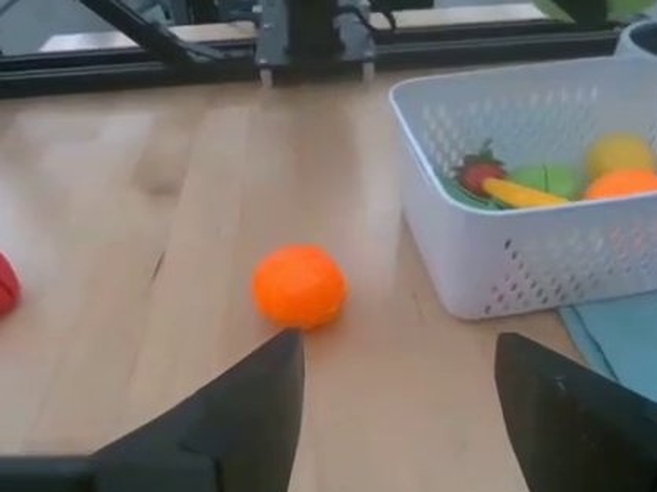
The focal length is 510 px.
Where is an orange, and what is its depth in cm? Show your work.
Position in the image: (297, 280)
Endpoints: (252, 286), (345, 286)
Size in the image = 345 - 252 = 93 px
Physical size: about 5.2 cm
Distance = focal length * physical size / size in the image = 510 * 5.2 / 93 = 28.5 cm
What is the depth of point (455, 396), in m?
0.26
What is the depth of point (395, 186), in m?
0.40
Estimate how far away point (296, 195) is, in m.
0.39
